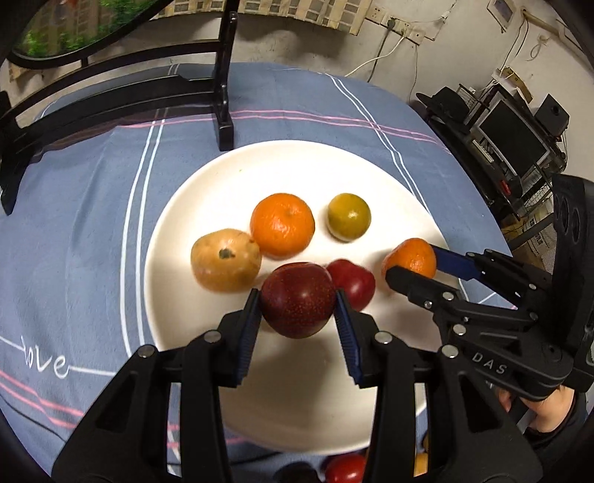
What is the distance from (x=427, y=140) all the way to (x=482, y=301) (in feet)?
0.954

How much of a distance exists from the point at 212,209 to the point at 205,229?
0.016m

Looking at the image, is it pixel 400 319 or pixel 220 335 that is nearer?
pixel 220 335

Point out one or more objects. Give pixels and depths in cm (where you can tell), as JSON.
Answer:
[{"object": "black wooden stand", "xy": [223, 108], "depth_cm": 20.8}, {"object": "green-yellow citrus", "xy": [349, 216], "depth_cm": 17.1}, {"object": "tan fruit", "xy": [225, 265], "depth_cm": 13.0}, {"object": "blue striped tablecloth", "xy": [93, 208]}, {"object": "white plate", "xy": [208, 186], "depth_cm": 16.4}, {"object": "orange mandarin", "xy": [282, 224], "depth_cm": 14.6}]

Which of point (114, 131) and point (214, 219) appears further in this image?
point (114, 131)

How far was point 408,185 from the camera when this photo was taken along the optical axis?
0.258 m

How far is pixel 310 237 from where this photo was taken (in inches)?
6.28

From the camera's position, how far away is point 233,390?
0.109 meters

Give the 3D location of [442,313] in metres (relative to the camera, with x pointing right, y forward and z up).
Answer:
(0.078, 0.098, -0.041)

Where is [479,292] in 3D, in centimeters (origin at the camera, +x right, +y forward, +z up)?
(22.8, 20.9, -7.1)

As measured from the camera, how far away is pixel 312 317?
0.108 metres

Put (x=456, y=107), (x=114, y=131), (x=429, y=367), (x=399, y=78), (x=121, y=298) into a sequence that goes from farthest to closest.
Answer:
(x=399, y=78), (x=456, y=107), (x=114, y=131), (x=121, y=298), (x=429, y=367)

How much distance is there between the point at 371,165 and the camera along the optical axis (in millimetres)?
221

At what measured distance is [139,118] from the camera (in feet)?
0.725

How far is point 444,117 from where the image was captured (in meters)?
0.775

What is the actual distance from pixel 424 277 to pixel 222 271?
0.123m

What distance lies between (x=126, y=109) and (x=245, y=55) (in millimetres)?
718

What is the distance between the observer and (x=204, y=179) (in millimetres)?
161
